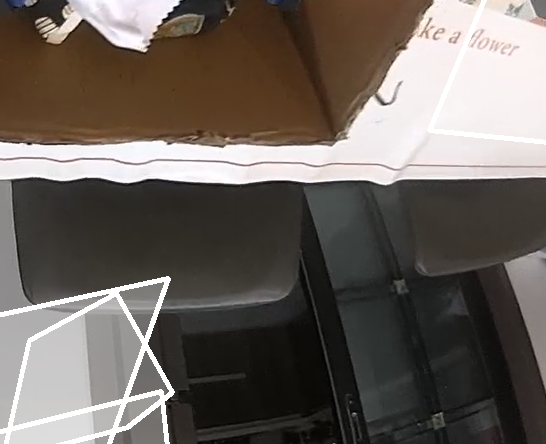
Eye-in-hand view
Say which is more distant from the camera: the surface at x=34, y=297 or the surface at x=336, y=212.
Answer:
The surface at x=336, y=212
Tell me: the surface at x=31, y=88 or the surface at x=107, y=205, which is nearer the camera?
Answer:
The surface at x=31, y=88
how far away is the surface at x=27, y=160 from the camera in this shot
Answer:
About 0.497 metres
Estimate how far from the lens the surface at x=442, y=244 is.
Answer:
About 0.807 metres
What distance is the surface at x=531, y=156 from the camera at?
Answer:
About 0.810 metres
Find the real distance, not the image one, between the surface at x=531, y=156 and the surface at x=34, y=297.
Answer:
About 0.782 metres
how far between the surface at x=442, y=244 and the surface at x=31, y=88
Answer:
About 0.688 metres
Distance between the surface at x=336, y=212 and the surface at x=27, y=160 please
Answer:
About 1.592 metres
